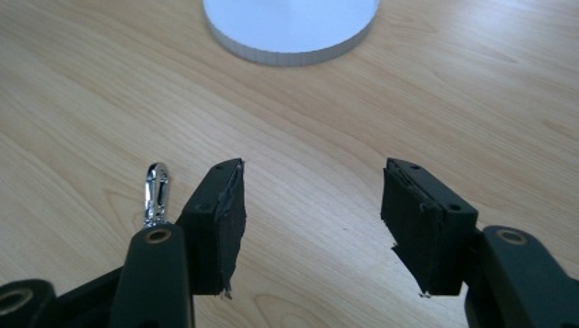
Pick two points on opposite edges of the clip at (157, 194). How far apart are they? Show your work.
Physical size ≈ 1.4 cm
Edge pixels: (145, 194), (166, 195)
Size in pixels = sqrt((166 - 145)^2 + (195 - 194)^2) = 21 px
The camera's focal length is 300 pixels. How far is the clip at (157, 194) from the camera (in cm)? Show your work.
Depth = focal length * physical size / size in pixels = 300 * 1.4 / 21 = 20.0 cm
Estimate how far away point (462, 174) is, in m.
0.215
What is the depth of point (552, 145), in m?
0.225
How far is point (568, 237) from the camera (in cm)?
19.5
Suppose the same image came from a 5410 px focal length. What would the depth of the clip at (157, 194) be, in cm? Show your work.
Depth = focal length * physical size / size in pixels = 5410 * 1.4 / 21 = 360.7 cm
